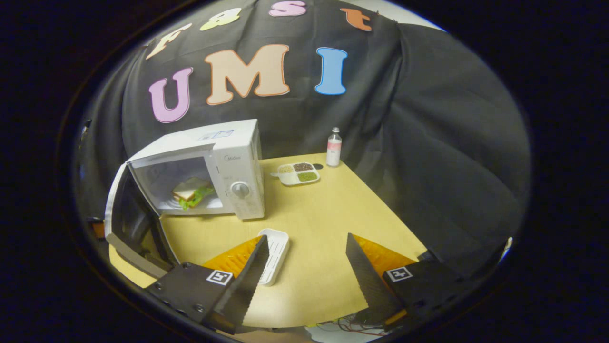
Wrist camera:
1. From where this photo was taken, how far away is the spot at (259, 73)? Round it. Don't use digits.
Forty-nine centimetres.
2. How far is the empty white tray at pixel (274, 252) from where the picture was taken? Round it. Don't use digits.
Thirty-one centimetres.
3. What depth does the camera see the microwave at pixel (228, 162) at? Round it. Don't use digits.
Twenty-nine centimetres.
4. Quick one: the small bottle at pixel (334, 146) nearer the lens than the sandwich at pixel (190, 190)?
No.
5. what is distance between the sandwich at pixel (190, 190) and the small bottle at pixel (334, 146)
Round it. Don't use digits.
Fifty-eight centimetres.
